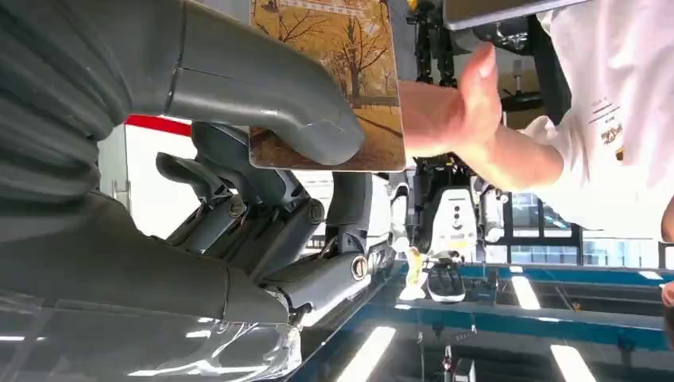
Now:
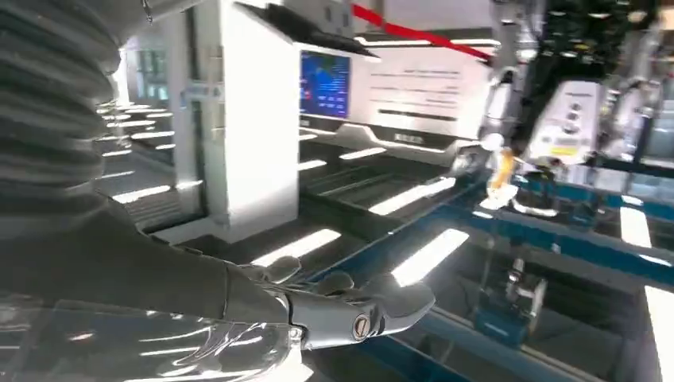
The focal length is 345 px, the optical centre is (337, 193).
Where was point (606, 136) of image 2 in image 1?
[483, 227]
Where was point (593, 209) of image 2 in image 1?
[491, 284]
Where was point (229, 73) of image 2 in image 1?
[136, 206]
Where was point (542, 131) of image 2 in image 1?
[438, 230]
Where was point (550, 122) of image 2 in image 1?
[442, 222]
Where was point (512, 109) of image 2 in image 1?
[410, 215]
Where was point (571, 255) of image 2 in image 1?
[486, 329]
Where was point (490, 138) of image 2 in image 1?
[399, 241]
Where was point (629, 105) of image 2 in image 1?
[491, 201]
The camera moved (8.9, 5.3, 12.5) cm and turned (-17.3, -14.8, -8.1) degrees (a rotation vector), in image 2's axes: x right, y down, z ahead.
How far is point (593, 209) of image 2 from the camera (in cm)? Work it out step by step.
Same point in image 1: (491, 284)
Lens distortion: small
Without the rotation = (491, 284) rotated by (17.3, 14.8, 8.1) degrees = (594, 213)
Shift in y = 213 - 209 = 4 px, too small to triangulate
Depth ≈ 361.8 cm
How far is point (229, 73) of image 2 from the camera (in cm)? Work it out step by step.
Same point in image 1: (136, 206)
Lens distortion: small
Without the rotation = (136, 206) rotated by (17.3, 14.8, 8.1) degrees = (243, 83)
Shift in x = 243 - 229 = 14 px
Pixels from centre = 243 - 337 = -94 px
Depth = (focal length · move right - pixels from centre · move ahead) / shift = (345 · 8.9 - (-94) · 12.5) / 14 = (3070.5 - (-1175)) / 14 = 4245.5 / 14 = 303.2 cm
